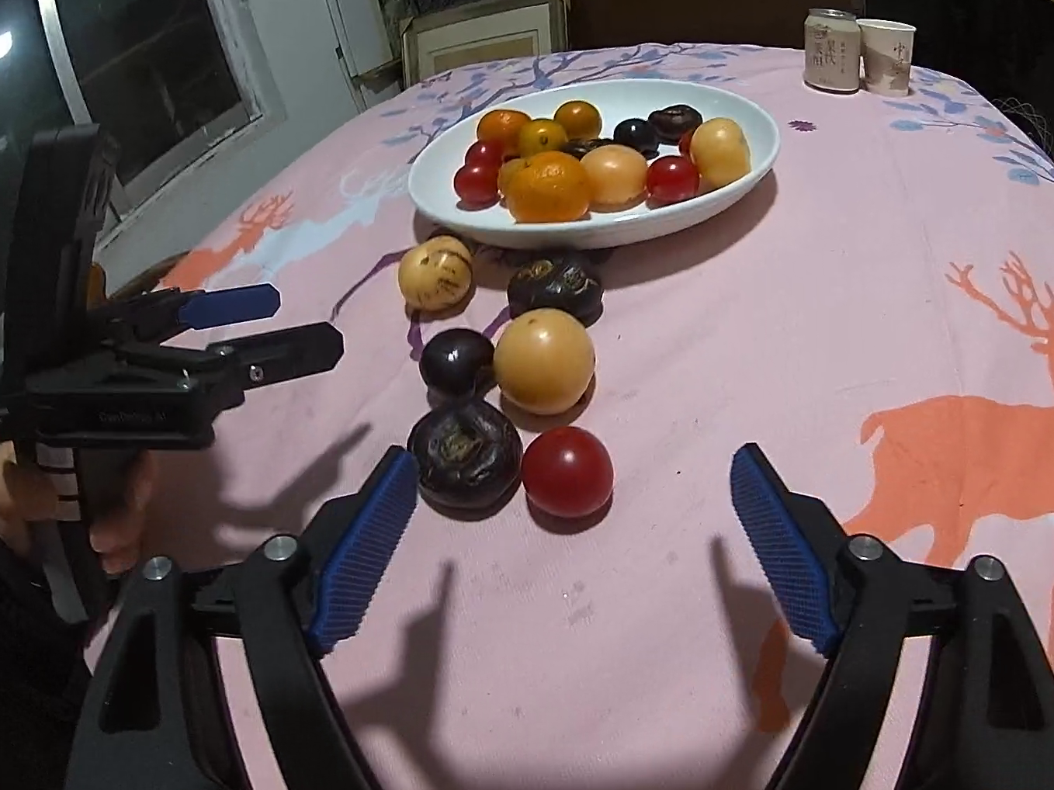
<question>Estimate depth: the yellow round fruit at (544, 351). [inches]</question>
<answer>6.8 in, roughly.</answer>
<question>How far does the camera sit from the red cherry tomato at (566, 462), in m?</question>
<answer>Roughly 0.145 m.</answer>
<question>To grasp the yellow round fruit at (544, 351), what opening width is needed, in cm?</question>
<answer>Best guess: 3.8 cm.</answer>
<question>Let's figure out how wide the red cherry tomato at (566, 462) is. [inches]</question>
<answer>1.1 in, roughly.</answer>
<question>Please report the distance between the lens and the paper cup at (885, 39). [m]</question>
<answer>Approximately 0.361 m.</answer>
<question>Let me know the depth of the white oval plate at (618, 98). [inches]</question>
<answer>Its depth is about 15.7 in.</answer>
